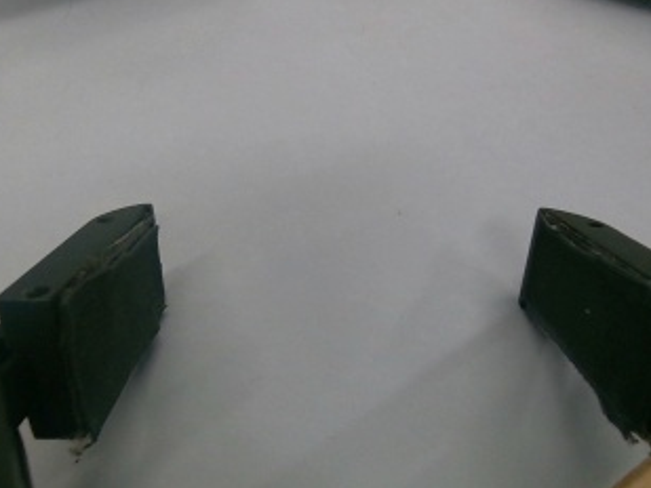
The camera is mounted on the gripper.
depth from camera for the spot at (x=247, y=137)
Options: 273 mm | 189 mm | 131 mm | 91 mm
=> 131 mm
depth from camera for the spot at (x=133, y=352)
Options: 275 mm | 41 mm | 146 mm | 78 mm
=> 78 mm
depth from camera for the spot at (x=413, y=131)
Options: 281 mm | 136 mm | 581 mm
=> 136 mm
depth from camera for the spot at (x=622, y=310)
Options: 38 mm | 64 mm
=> 64 mm
